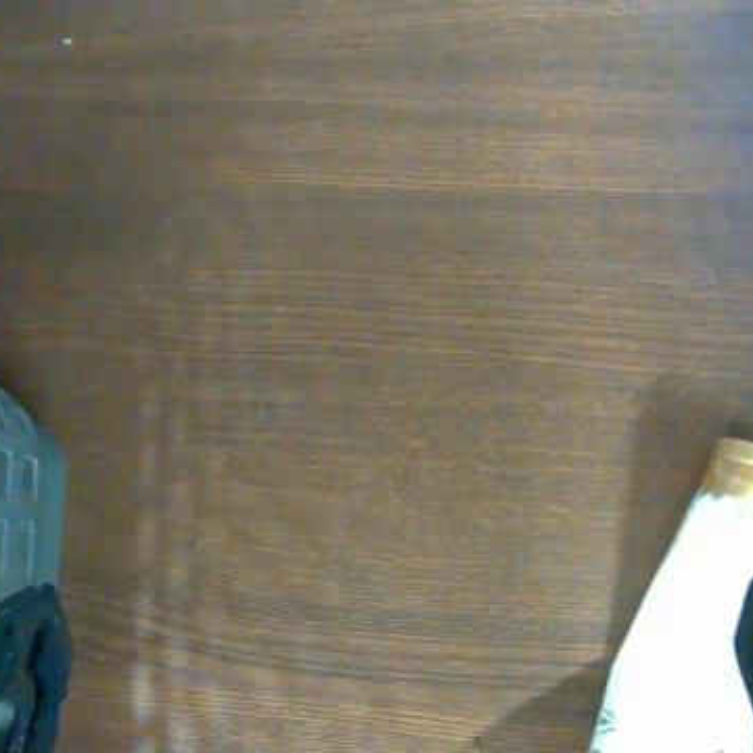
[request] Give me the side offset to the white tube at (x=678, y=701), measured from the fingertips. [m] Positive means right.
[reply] 0.12
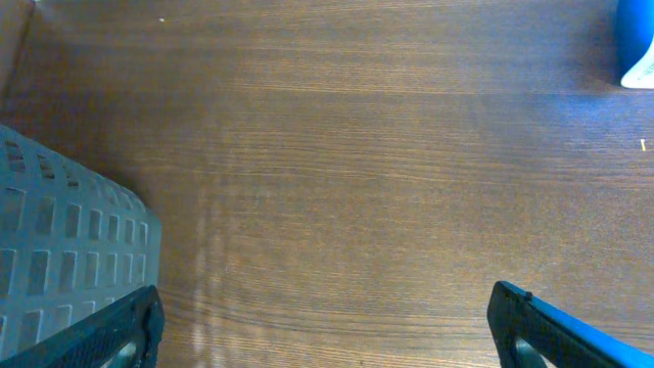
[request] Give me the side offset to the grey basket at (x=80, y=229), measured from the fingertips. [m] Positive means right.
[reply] -0.18
